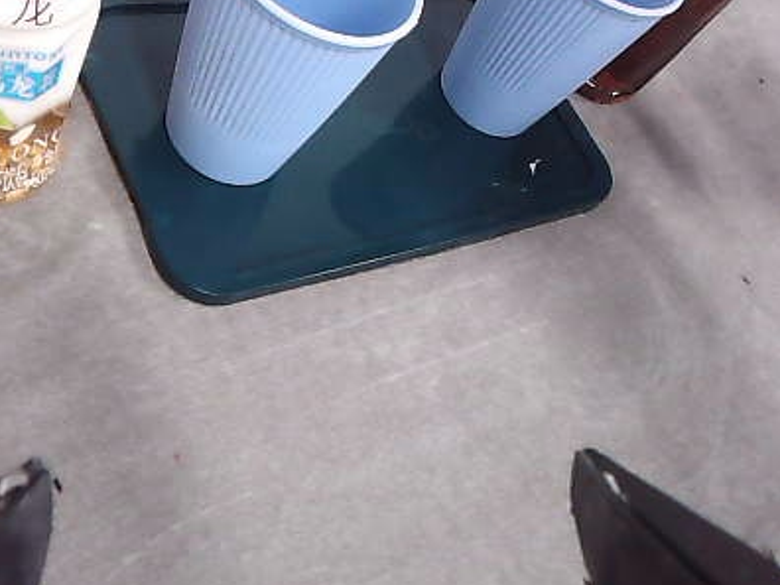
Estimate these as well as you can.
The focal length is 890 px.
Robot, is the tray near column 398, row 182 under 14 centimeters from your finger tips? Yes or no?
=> No.
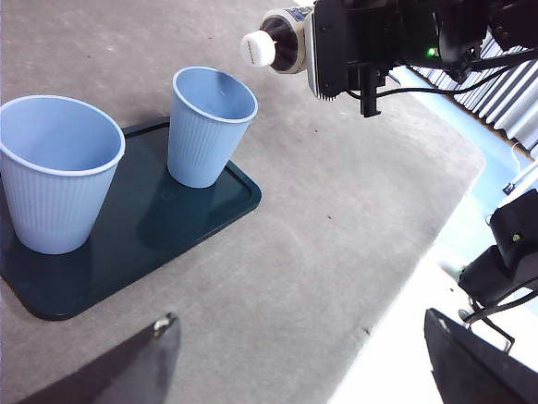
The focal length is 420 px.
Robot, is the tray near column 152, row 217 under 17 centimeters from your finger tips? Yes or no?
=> No.
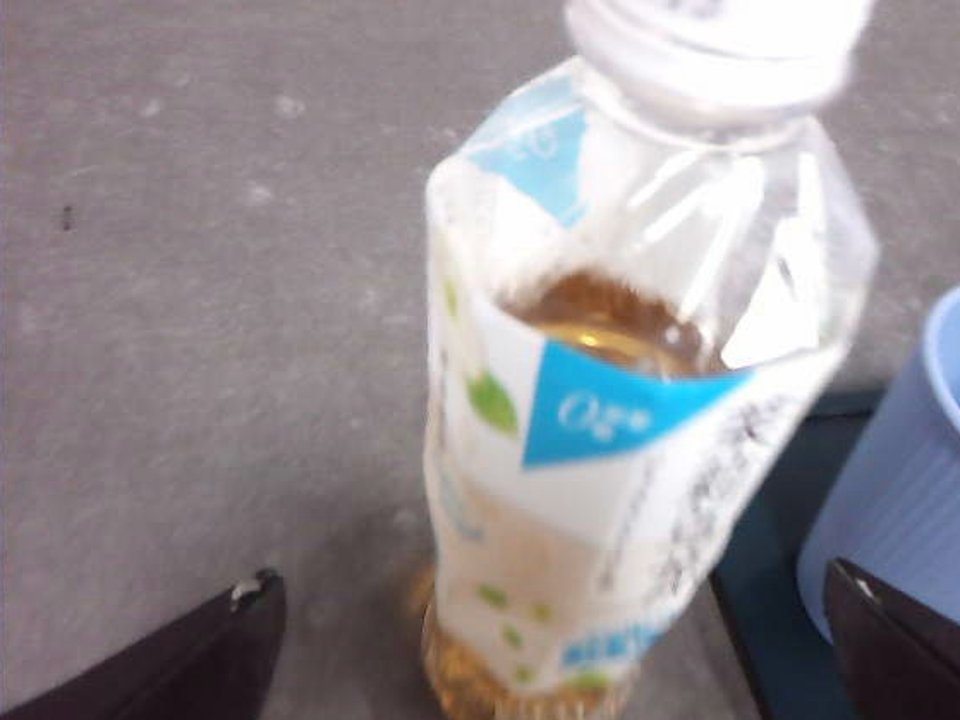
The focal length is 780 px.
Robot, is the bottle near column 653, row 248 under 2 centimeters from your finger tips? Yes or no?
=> No.
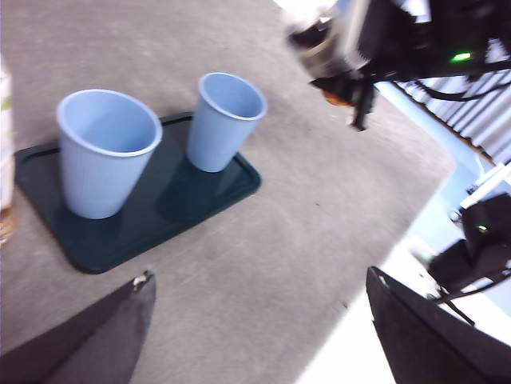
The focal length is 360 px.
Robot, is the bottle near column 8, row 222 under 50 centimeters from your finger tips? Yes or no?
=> Yes.
